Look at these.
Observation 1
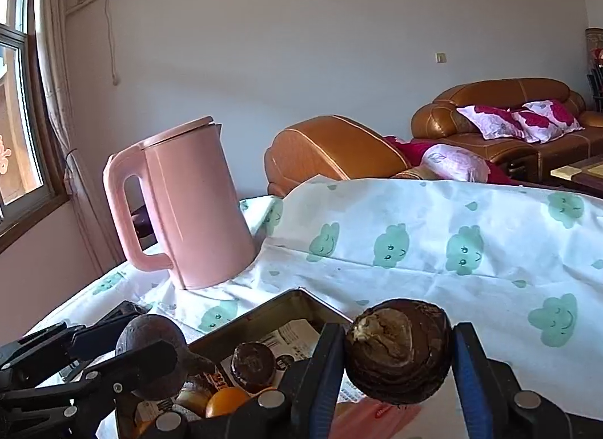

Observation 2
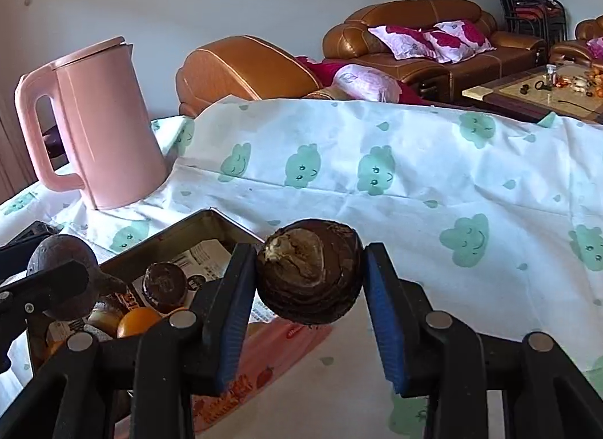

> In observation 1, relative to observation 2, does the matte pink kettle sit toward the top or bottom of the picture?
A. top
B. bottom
B. bottom
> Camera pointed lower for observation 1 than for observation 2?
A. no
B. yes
A. no
